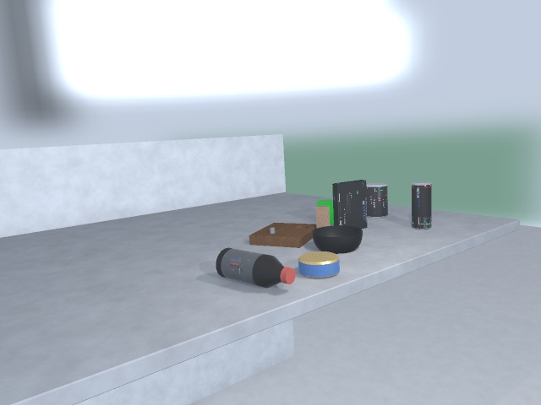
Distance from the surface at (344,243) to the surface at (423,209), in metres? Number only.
0.33
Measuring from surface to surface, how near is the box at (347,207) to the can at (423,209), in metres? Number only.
0.13
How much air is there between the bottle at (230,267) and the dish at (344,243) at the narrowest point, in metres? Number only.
0.20
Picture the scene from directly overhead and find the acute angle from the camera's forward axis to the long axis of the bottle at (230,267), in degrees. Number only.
50
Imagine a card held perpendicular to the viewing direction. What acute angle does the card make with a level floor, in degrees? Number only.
81
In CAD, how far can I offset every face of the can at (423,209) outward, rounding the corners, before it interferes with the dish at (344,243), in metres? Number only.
0.23
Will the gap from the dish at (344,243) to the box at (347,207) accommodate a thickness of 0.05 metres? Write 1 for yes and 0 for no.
1
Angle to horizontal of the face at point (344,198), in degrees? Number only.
90
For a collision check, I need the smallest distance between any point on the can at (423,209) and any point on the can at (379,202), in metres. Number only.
0.16
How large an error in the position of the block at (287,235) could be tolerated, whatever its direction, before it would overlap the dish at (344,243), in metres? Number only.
0.03
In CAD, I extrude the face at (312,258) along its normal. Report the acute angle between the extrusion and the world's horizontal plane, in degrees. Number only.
88
